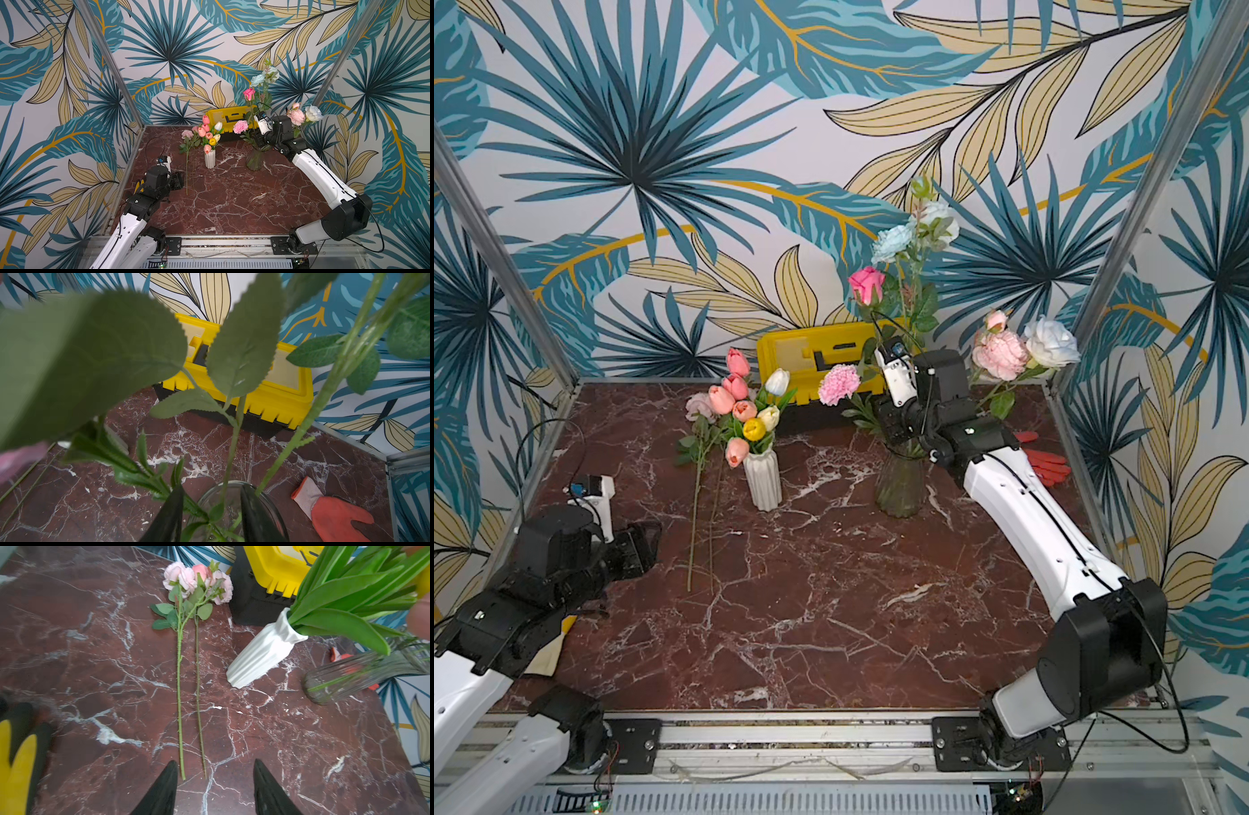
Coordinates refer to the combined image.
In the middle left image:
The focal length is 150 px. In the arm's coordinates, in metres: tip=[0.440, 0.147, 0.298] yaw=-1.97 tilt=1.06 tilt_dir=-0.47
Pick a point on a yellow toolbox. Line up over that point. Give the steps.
Yellow toolbox: at (279, 403)
Going straight down, the gripper lands at: (203, 500)
Gap right in the picture ≈ 0.137 m
Gap up in the picture ≈ 0.150 m
Picture right, in the arm's axes = (cos(yaw), sin(yaw)) = (cos(-1.97), sin(-1.97)) = (-0.389, -0.921)
Picture up, in the arm's axes = (-sin(yaw), cos(yaw)) = (0.921, -0.389)
Move = gap right × picture right + gap up × picture up = 0.137 × (-0.389, -0.921) + 0.150 × (0.921, -0.389) = (0.085, -0.185) m
Target = tip + move = (0.440, 0.147) + (0.085, -0.185) = (0.525, -0.038) m
Length of the move = √(0.085² + (-0.185)²) = 0.204 m
Lined up to begin with (within 0.02 m)? 0.204 ≥ 0.02, so no
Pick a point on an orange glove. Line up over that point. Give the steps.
Orange glove: at (337, 515)
Going straight down, the gripper lands at: (203, 500)
Gap right in the picture ≈ 0.319 m
Gap up in the picture ≈ -0.009 m
Picture right, in the arm's axes = (cos(yaw), sin(yaw)) = (cos(-1.97), sin(-1.97)) = (-0.389, -0.921)
Picture up, in the arm's axes = (-sin(yaw), cos(yaw)) = (0.921, -0.389)
Move = gap right × picture right + gap up × picture up = 0.319 × (-0.389, -0.921) + (-0.009) × (0.921, -0.389) = (-0.132, -0.290) m
Target = tip + move = (0.440, 0.147) + (-0.132, -0.290) = (0.308, -0.143) m
Length of the move = √((-0.132)² + (-0.290)²) = 0.319 m
Lined up to begin with (within 0.02 m)? 0.319 ≥ 0.02, so no
